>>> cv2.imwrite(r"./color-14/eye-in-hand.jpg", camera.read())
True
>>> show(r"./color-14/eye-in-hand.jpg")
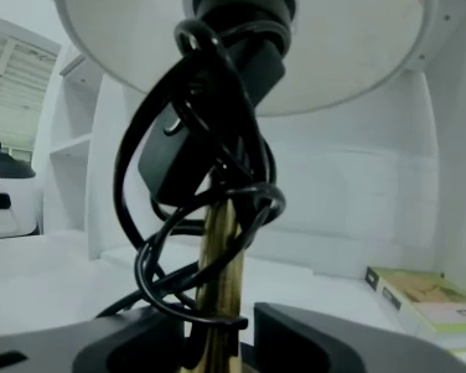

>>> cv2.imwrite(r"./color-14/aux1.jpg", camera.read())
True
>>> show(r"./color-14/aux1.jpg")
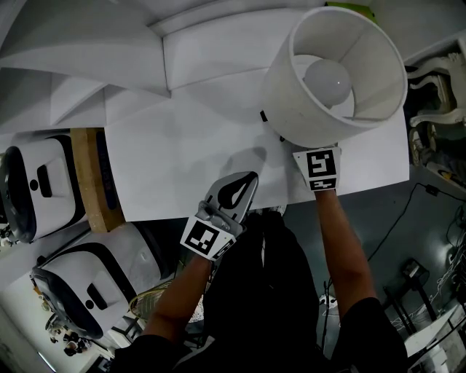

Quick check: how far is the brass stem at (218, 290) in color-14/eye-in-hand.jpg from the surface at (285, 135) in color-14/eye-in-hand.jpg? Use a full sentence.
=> Measured in 3D, the distance from the brass stem at (218, 290) in color-14/eye-in-hand.jpg to the surface at (285, 135) in color-14/eye-in-hand.jpg is 419 mm.
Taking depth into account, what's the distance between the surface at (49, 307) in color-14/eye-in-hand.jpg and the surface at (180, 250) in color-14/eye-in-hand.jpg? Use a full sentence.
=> The distance of the surface at (49, 307) in color-14/eye-in-hand.jpg from the surface at (180, 250) in color-14/eye-in-hand.jpg is about 285 mm.
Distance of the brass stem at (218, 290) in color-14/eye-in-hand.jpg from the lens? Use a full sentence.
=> The range from the camera to the brass stem at (218, 290) in color-14/eye-in-hand.jpg is 76 mm.
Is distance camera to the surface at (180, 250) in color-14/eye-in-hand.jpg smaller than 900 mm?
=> Yes.
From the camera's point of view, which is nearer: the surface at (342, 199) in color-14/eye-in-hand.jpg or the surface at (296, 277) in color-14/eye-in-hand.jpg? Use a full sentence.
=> Comparing the surface at (342, 199) in color-14/eye-in-hand.jpg with the surface at (296, 277) in color-14/eye-in-hand.jpg, the nearer to the camera is the surface at (296, 277) in color-14/eye-in-hand.jpg.
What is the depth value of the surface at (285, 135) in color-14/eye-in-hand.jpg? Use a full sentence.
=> The camera sees the surface at (285, 135) in color-14/eye-in-hand.jpg at a depth of 438 mm.
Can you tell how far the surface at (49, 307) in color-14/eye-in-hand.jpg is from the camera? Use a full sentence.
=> Seen from the camera, the surface at (49, 307) in color-14/eye-in-hand.jpg lies at a depth of 129 mm.
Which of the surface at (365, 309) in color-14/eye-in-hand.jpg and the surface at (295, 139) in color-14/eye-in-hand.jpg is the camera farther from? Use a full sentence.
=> When the surface at (365, 309) in color-14/eye-in-hand.jpg and the surface at (295, 139) in color-14/eye-in-hand.jpg are compared by camera distance, the farther is the surface at (295, 139) in color-14/eye-in-hand.jpg.
